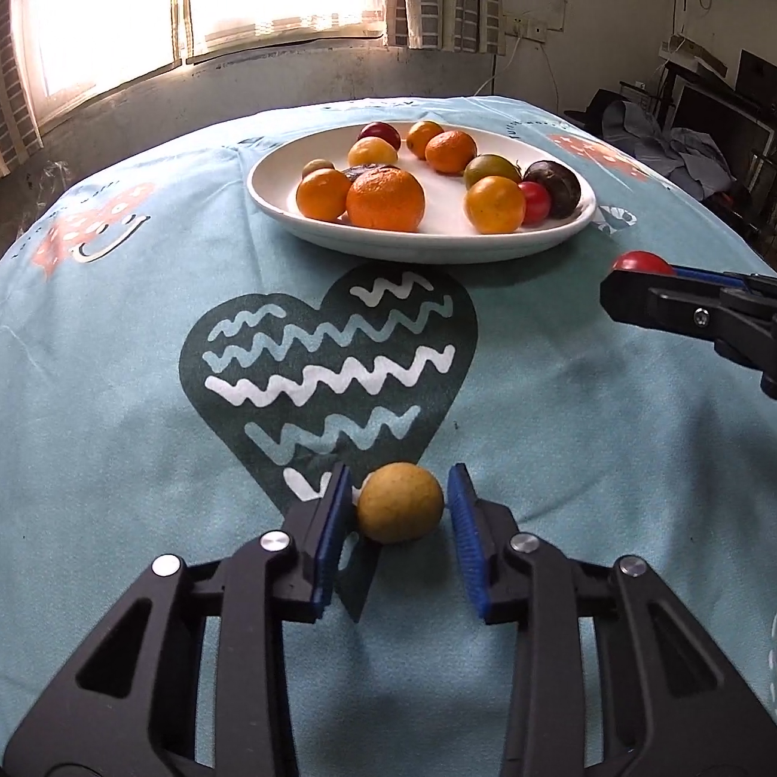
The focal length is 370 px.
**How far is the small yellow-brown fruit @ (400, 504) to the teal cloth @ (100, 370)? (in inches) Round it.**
approximately 7 inches

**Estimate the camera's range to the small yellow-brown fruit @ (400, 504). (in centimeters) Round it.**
approximately 10 centimeters

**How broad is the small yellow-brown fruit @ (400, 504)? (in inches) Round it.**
approximately 1 inch

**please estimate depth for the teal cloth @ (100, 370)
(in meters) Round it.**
approximately 0.15 meters

